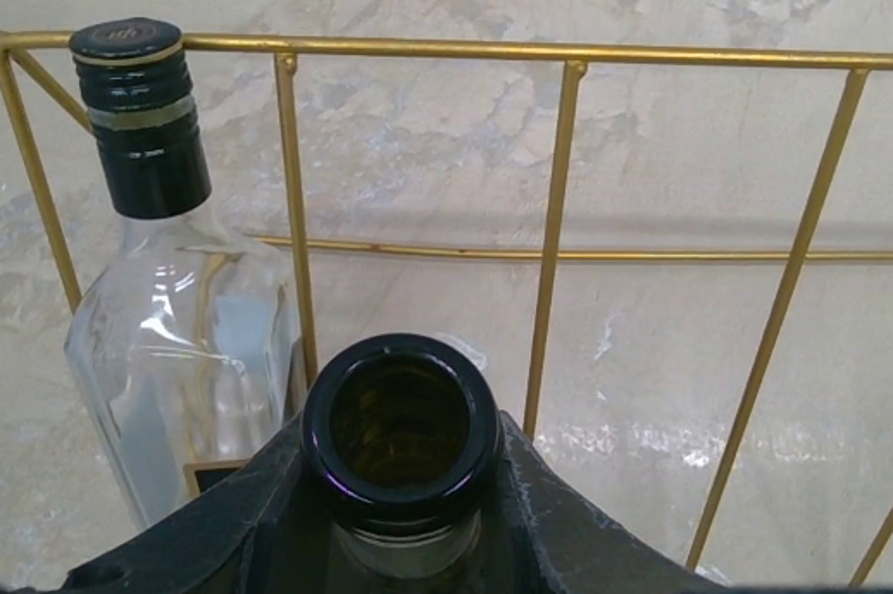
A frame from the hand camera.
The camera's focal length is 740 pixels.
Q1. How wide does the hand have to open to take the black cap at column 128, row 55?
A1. Probably around 0.027 m.

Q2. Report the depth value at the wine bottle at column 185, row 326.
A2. Somewhere near 0.229 m.

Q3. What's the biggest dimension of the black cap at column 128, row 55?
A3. 0.054 m end to end.

